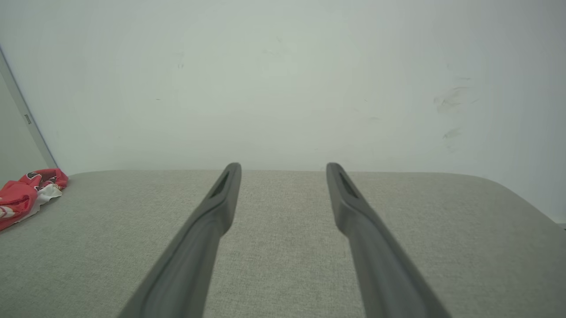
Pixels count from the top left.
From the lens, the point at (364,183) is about 41 centimeters away.
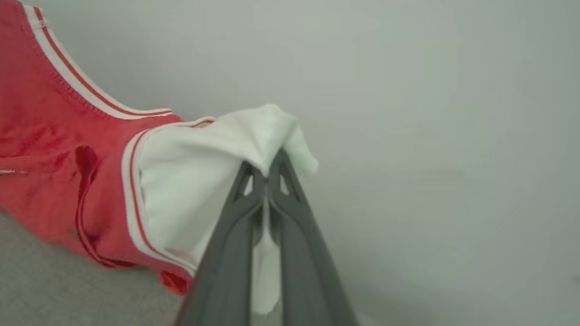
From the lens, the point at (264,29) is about 27 centimeters away.
